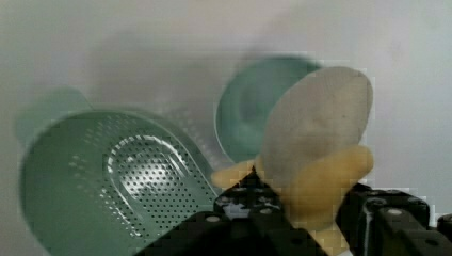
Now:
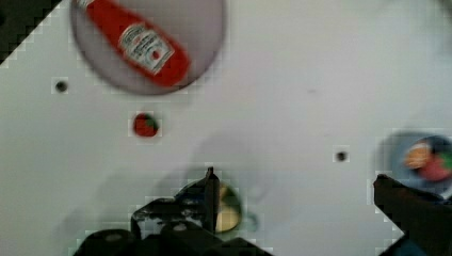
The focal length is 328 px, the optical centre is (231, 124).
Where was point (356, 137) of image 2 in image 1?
out of view
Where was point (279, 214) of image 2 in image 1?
out of view
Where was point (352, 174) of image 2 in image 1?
out of view
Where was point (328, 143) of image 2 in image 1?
out of view
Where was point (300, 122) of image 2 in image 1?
out of view
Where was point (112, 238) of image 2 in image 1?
on the gripper
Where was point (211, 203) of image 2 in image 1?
on the gripper
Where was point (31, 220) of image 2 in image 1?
out of view
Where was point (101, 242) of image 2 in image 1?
on the gripper
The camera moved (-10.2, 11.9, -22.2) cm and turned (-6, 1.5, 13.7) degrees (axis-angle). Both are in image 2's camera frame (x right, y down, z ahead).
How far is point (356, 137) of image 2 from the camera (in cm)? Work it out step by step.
In image 1: out of view, so can't triangulate
Depth by eye ≈ 56.9 cm
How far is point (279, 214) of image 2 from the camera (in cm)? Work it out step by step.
In image 1: out of view, so can't triangulate
Depth by eye ≈ 56.4 cm
